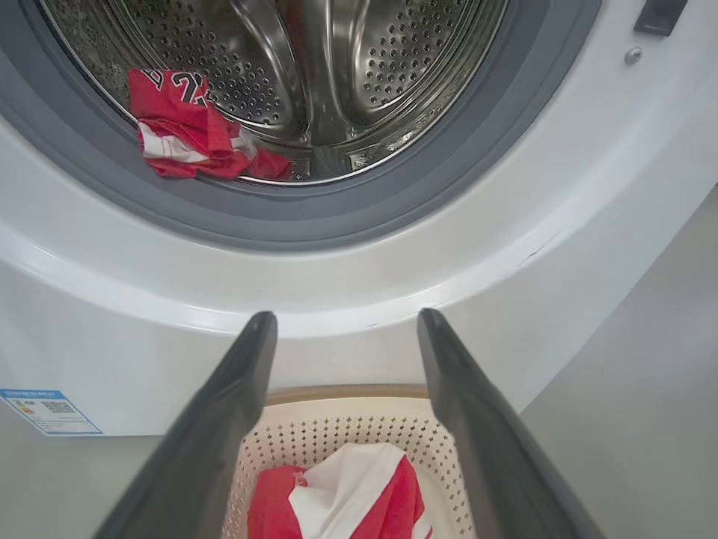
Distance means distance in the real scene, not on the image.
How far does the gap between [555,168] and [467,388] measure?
0.755 ft

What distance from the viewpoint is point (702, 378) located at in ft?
2.066

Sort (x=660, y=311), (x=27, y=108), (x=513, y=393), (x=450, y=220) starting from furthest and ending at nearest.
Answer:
(x=660, y=311), (x=513, y=393), (x=450, y=220), (x=27, y=108)

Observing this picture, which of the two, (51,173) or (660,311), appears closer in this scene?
(51,173)

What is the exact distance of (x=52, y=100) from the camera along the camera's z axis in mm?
204

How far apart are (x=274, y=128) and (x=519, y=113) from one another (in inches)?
17.29

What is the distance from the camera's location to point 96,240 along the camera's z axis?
0.840 ft

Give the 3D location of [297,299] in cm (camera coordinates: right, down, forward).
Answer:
(-5.2, 2.7, 31.4)

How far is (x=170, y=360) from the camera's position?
327 mm

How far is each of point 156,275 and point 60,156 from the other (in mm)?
102

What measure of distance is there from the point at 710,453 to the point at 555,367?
1.231 ft

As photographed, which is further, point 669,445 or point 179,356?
point 669,445

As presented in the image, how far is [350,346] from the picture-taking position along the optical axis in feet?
1.104

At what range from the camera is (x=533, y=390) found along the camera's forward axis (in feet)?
1.427

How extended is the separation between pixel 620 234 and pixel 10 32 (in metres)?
0.409

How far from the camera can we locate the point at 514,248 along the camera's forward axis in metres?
0.287

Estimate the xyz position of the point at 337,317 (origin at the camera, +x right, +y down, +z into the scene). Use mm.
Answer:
(-18, 44, 323)

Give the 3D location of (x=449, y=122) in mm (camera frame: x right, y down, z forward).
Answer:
(61, -98, 249)

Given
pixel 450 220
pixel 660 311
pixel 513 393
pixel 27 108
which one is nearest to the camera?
pixel 27 108

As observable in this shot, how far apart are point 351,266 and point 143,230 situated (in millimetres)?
157

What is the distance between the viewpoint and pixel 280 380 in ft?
1.190

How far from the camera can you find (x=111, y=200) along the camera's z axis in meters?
0.237
